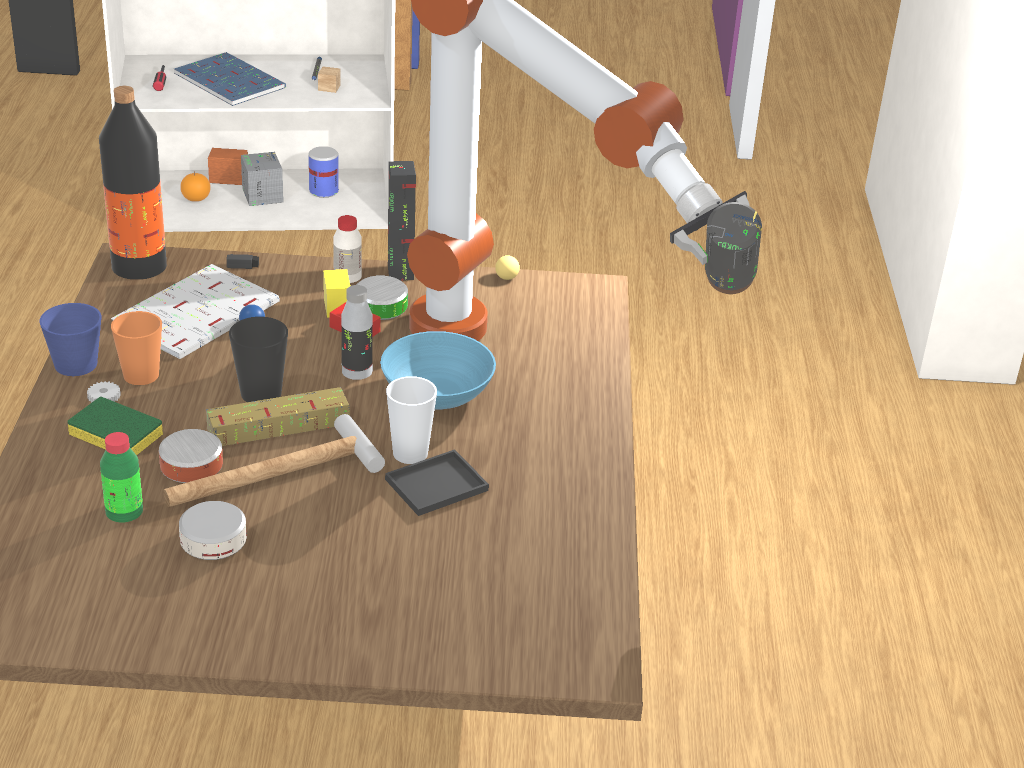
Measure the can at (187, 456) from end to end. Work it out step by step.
Real size ≈ 8.4 cm
Edges: (159, 456), (222, 456)
Size in pixels = 222 - 159 = 63 px
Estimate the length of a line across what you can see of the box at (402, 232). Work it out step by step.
Real size ≈ 19.9 cm
Edges: (402, 161), (402, 279)
Size in pixels = 279 - 161 = 118 px
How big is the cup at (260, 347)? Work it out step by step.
Real size ≈ 11.9 cm
Edges: (255, 317), (269, 398)
Size in pixels = √((269 - 255)² + (398 - 317)²) = 82 px
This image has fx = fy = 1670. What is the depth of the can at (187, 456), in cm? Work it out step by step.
Depth = focal length × real size / size in pixels = 1670 × 8.4 / 63 = 222.7 cm
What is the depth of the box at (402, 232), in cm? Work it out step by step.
Depth = focal length × real size / size in pixels = 1670 × 19.9 / 118 = 281.6 cm
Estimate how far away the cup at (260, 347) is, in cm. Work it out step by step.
Depth = focal length × real size / size in pixels = 1670 × 11.9 / 82 = 242.4 cm
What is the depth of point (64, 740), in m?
2.685
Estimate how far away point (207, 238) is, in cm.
401.1
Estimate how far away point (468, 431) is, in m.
2.391
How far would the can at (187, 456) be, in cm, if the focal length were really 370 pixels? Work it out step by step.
Depth = focal length × real size / size in pixels = 370 × 8.4 / 63 = 49.3 cm
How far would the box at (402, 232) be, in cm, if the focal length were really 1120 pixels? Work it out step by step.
Depth = focal length × real size / size in pixels = 1120 × 19.9 / 118 = 188.9 cm
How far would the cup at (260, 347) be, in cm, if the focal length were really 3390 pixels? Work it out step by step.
Depth = focal length × real size / size in pixels = 3390 × 11.9 / 82 = 492.0 cm
